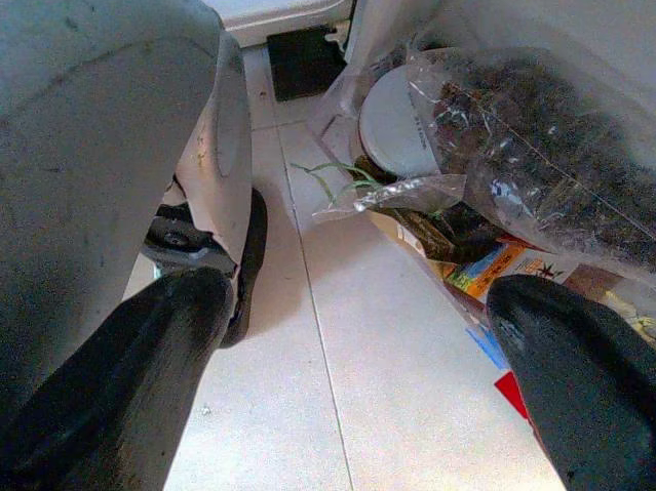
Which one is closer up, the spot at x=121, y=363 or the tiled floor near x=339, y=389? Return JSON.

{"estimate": "spot at x=121, y=363"}

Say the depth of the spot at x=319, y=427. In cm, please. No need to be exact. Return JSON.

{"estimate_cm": 54}

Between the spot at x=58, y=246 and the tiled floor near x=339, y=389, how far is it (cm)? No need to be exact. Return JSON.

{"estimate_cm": 50}

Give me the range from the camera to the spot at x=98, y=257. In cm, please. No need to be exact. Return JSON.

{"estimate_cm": 10}

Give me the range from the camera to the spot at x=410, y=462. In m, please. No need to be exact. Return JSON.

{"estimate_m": 0.54}

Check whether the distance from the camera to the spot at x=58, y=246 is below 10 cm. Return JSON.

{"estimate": true}

